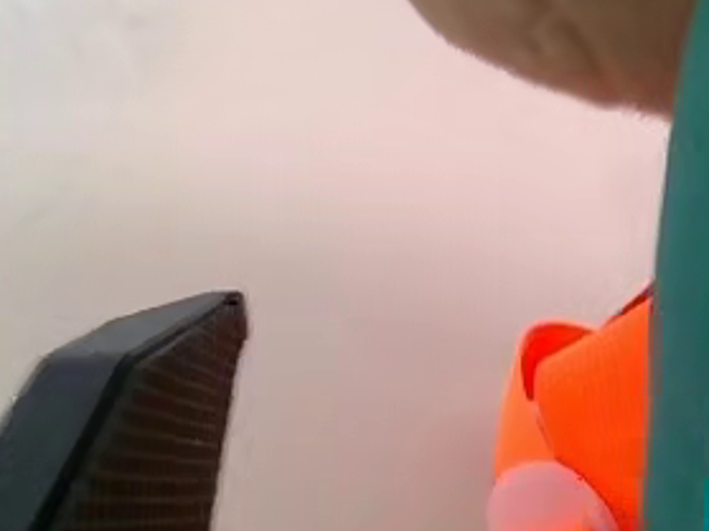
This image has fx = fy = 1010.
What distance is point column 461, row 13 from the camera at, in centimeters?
About 10 cm.

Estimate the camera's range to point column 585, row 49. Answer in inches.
Depth: 4 in.

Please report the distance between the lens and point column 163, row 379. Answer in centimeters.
Maybe 8 cm.

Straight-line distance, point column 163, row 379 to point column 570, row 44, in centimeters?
Roughly 5 cm.

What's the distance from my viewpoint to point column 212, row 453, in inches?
I'd estimate 4 in.

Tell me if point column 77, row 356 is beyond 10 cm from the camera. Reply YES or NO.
NO

